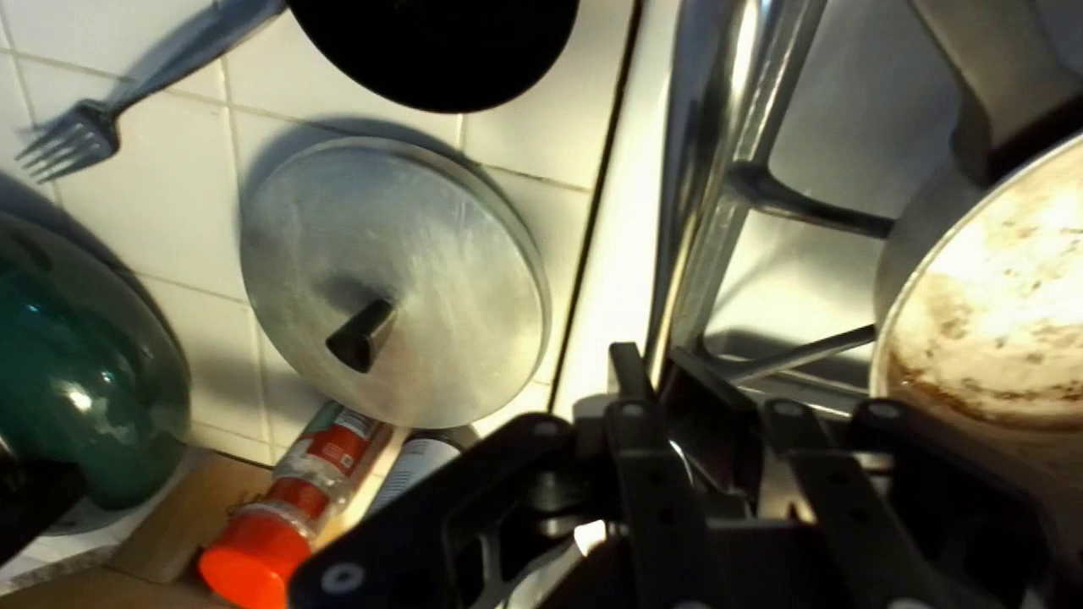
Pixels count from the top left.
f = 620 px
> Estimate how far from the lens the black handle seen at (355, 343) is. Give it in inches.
Depth: 10.5 inches.
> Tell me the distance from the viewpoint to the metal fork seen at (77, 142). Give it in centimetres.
I'd say 30.4 centimetres.
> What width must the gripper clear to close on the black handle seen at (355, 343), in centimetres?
I'd estimate 1.9 centimetres.
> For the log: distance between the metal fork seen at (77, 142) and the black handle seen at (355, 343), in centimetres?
Roughly 18.0 centimetres.
